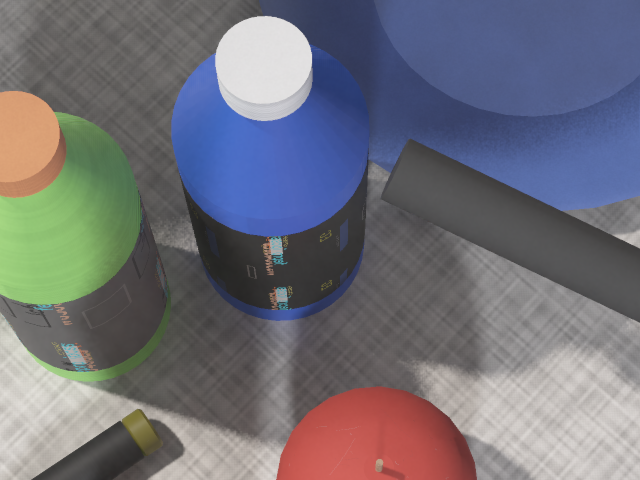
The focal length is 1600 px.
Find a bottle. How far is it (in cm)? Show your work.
Pixel: (274, 170)
Edge pixels: (183, 190), (368, 146)
Size in the image = sqrt((368 - 183)^2 + (190 - 146)^2) = 190 px
Actual size: about 6.6 cm
Depth = focal length * actual size / size in the image = 1600 * 6.6 / 190 = 55.6 cm
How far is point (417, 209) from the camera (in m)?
0.515
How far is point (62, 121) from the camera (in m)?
0.524
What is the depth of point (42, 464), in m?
0.626
